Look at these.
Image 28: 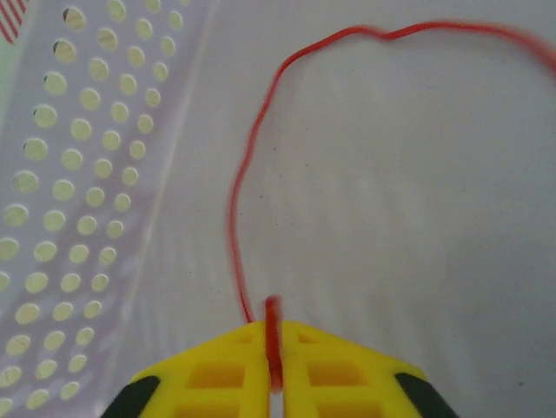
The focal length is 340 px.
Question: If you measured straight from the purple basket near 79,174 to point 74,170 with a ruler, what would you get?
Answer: about 3 millimeters

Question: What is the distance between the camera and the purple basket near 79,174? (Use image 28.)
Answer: about 161 millimeters

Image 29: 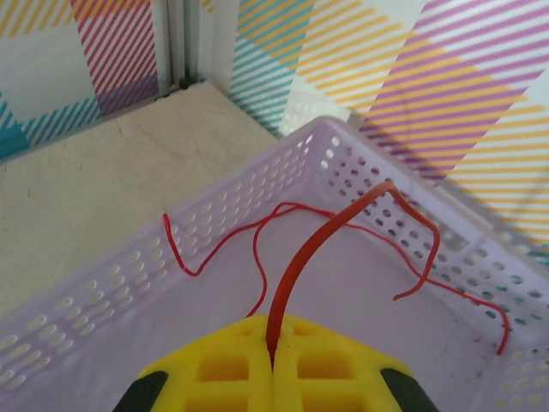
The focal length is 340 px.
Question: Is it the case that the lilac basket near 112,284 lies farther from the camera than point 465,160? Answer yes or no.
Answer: no

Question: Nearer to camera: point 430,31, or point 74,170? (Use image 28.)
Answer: point 430,31

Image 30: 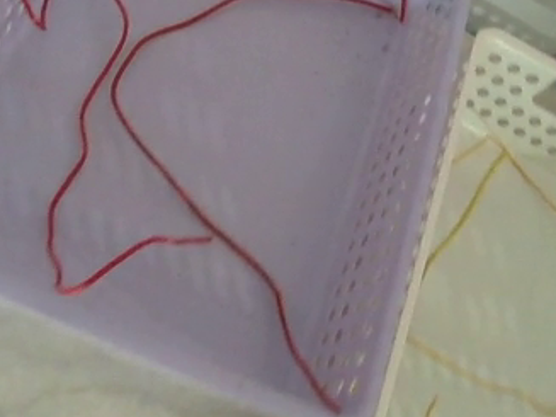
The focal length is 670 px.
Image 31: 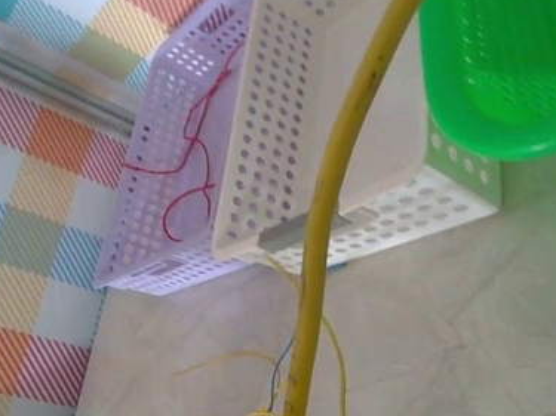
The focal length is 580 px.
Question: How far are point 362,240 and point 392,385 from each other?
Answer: about 98 millimeters

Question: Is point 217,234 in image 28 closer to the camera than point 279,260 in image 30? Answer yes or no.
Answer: yes

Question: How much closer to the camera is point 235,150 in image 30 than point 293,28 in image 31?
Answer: 155 millimeters

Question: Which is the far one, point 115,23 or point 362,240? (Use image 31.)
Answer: point 115,23

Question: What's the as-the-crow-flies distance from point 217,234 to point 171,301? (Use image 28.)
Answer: about 45 millimeters

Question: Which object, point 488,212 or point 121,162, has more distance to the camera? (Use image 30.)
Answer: point 488,212

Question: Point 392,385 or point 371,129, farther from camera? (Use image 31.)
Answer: point 371,129

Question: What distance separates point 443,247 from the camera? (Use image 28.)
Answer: about 118 millimeters

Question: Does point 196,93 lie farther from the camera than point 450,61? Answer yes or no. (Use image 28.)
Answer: yes

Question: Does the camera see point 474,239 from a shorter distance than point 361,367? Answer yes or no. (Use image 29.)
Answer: no

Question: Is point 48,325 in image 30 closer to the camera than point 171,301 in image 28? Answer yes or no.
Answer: no

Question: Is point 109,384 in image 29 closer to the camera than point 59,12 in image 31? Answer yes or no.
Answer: yes

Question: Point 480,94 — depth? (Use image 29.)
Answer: about 237 millimeters

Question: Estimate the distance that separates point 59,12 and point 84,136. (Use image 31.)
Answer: about 227 millimeters

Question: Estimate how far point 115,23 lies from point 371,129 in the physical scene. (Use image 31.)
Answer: about 472 millimeters

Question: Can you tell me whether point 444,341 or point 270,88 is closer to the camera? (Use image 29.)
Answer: point 444,341

